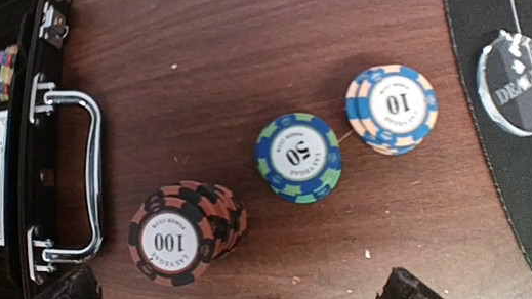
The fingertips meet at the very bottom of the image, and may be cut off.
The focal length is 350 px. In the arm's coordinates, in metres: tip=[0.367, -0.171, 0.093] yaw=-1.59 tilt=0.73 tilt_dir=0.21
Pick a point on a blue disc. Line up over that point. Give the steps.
Blue disc: at (298, 151)
Going straight down, the gripper lands at: (269, 258)
Offset right in the image ~ 0.016 m
Offset up in the image ~ 0.054 m
Image right, in the arm's axes = (cos(yaw), sin(yaw)) = (cos(-1.59), sin(-1.59)) = (-0.019, -1.000)
Image up, in the arm's axes = (-sin(yaw), cos(yaw)) = (1.000, -0.019)
Move = offset right * image right + offset up * image up = 0.016 * (-0.019, -1.000) + 0.054 * (1.000, -0.019) = (0.054, -0.017) m
Target = tip + move = (0.367, -0.171) + (0.054, -0.017) = (0.421, -0.188) m
Distance to move = sqrt(0.054**2 + (-0.017)**2) = 0.057 m
Already lined up (within 0.02 m)? 0.057 >= 0.02, so no
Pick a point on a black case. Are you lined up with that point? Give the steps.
Black case: at (8, 9)
Going straight down, the gripper lands at: (269, 258)
Offset right in the image ~ -0.203 m
Offset up in the image ~ 0.170 m
Image right, in the arm's axes = (cos(yaw), sin(yaw)) = (cos(-1.59), sin(-1.59)) = (-0.019, -1.000)
Image up, in the arm's axes = (-sin(yaw), cos(yaw)) = (1.000, -0.019)
Move = offset right * image right + offset up * image up = -0.203 * (-0.019, -1.000) + 0.170 * (1.000, -0.019) = (0.174, 0.200) m
Target = tip + move = (0.367, -0.171) + (0.174, 0.200) = (0.541, 0.029) m
Distance to move = sqrt(0.174**2 + 0.200**2) = 0.265 m
Lined up (within 0.02 m)? 0.265 >= 0.02, so no
